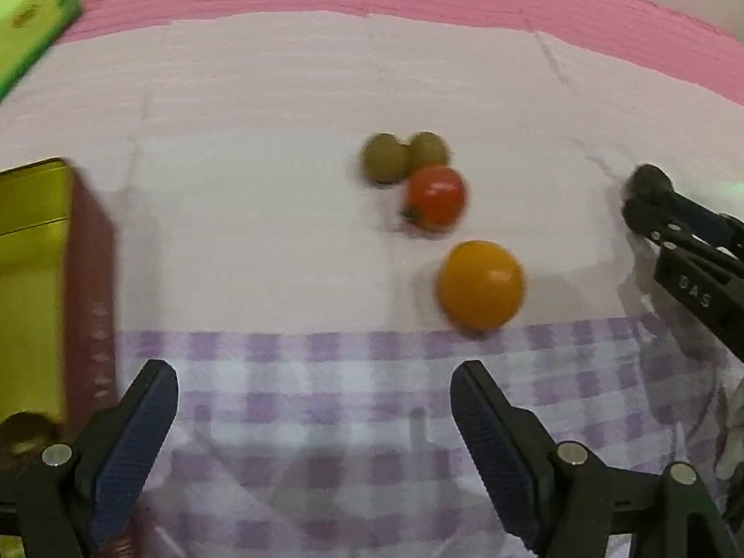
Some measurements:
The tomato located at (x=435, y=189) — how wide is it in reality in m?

Approximately 0.028 m.

